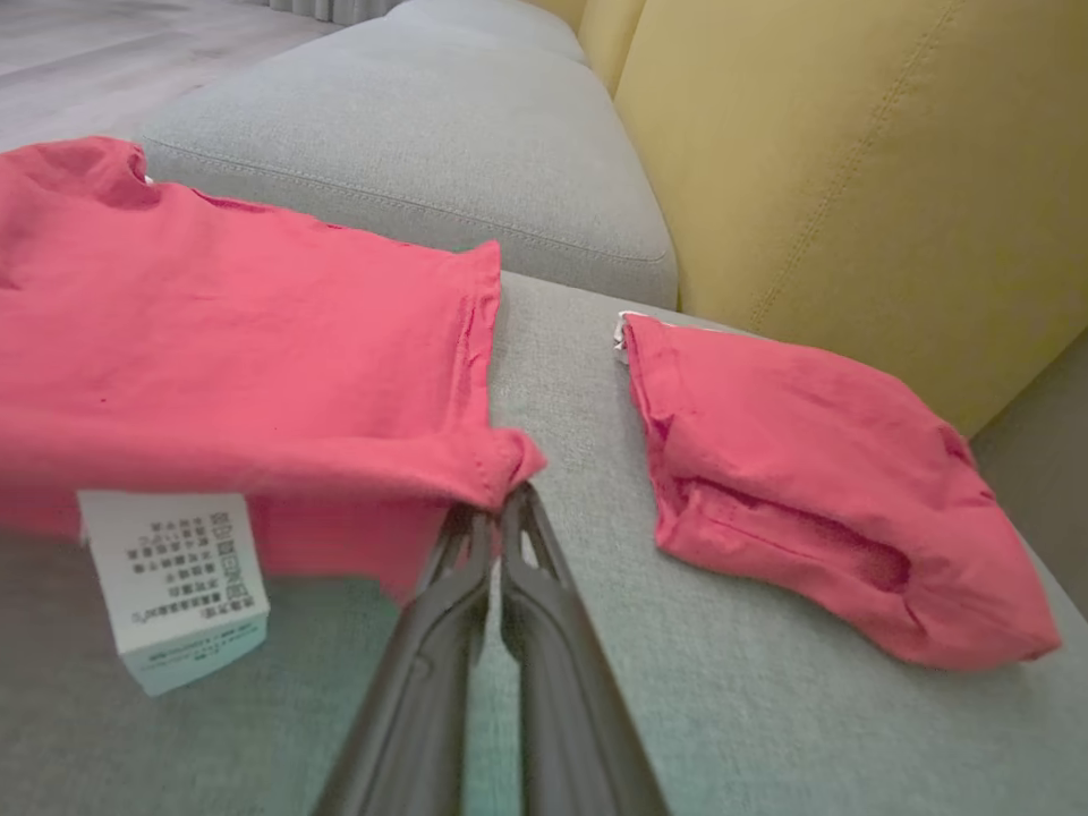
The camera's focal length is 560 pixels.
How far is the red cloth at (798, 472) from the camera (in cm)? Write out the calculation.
Actual size ≈ 15.7 cm
Endpoints: (634, 399), (1038, 581)
Size in the image = √((1038 − 634)² + (581 − 399)²) = 443 px
Depth = focal length × actual size ÷ size in the image = 560 × 15.7 ÷ 443 = 19.8 cm
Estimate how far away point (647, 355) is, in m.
0.237
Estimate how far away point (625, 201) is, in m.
0.586
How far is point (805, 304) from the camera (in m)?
0.467
